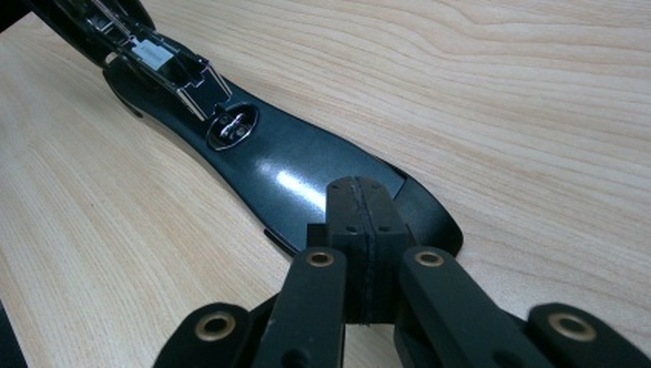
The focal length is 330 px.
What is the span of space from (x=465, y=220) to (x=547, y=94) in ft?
0.222

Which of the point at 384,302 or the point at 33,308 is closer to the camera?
the point at 384,302

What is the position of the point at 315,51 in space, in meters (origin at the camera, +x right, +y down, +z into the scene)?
(-0.006, -0.078, 0.195)

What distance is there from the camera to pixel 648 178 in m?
0.111

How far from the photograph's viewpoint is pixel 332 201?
0.287 feet

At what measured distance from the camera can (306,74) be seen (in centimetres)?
18.7

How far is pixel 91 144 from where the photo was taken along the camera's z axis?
0.209m

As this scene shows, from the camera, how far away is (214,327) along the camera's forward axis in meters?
0.057

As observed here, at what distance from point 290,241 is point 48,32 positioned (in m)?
0.386

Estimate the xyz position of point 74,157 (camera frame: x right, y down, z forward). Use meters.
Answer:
(-0.156, -0.016, 0.207)

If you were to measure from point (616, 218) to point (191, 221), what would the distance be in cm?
16.3

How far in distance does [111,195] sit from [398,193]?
6.25 inches

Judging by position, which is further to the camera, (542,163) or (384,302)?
(542,163)

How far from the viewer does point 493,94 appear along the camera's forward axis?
5.71 inches

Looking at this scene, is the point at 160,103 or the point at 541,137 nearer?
the point at 541,137

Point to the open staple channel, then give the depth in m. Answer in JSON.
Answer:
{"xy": [155, 52], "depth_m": 0.157}

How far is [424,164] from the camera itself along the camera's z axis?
0.449 feet

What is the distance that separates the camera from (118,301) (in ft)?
0.466
